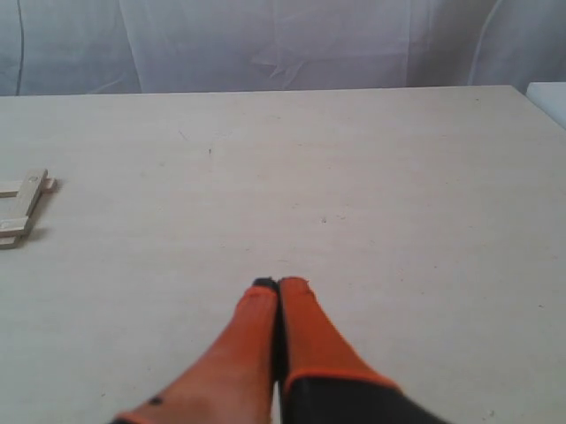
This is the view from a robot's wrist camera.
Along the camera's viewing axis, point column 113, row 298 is 34.4 centimeters out.
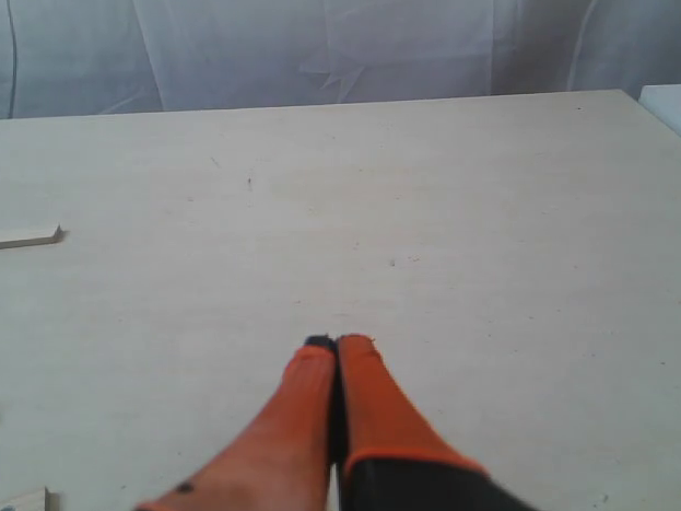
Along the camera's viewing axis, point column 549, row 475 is 28.2 centimeters out.
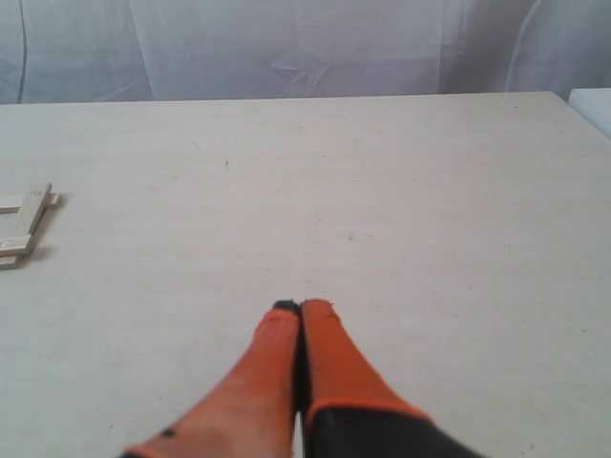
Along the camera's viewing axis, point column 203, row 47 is 73.3 centimeters out.
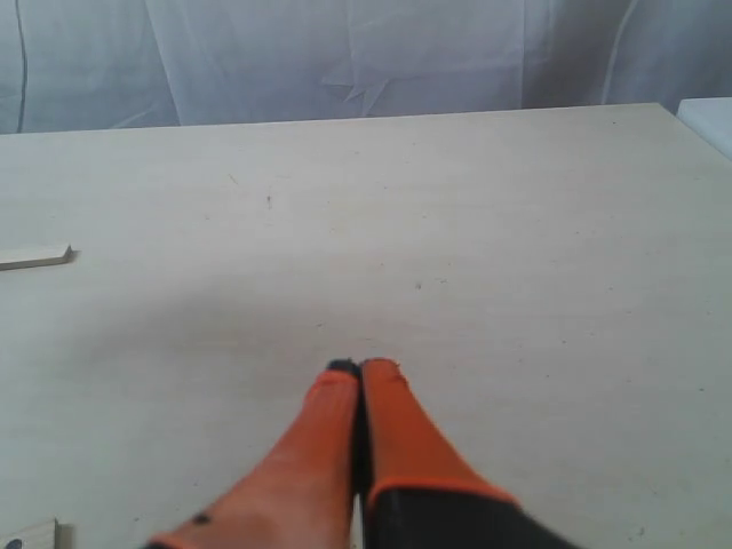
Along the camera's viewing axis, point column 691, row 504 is 27.5 centimeters out.
